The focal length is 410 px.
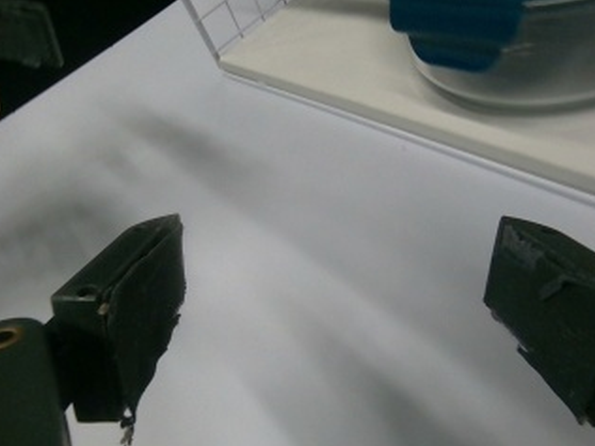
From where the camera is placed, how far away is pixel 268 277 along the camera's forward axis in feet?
0.632

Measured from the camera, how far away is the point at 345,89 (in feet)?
0.790

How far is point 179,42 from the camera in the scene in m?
0.400

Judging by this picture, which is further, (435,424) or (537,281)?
(435,424)

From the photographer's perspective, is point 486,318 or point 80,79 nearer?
point 486,318

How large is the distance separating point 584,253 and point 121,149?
306 millimetres

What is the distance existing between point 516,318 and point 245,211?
159mm

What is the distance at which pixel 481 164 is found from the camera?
190mm

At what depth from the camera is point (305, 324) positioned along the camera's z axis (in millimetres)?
172

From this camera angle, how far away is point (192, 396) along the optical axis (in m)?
0.168

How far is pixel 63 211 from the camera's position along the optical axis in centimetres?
28.3

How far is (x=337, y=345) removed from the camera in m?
0.162

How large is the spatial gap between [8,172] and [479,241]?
1.220 feet

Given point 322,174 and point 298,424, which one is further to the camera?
point 322,174

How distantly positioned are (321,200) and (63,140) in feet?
0.865

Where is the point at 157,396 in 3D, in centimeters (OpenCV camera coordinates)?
(-6.0, 7.4, 17.3)

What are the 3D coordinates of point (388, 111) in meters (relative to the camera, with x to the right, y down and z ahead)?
(0.048, -0.059, 0.217)

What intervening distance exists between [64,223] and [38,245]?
0.85 inches

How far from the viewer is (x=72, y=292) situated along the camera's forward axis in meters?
0.065

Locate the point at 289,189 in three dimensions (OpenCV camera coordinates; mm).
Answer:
(-5, -19, 225)

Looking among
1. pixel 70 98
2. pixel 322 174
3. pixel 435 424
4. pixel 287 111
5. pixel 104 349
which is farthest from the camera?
pixel 70 98

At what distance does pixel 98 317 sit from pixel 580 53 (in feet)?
0.757

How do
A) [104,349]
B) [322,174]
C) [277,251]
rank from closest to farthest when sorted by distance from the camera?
[104,349]
[277,251]
[322,174]
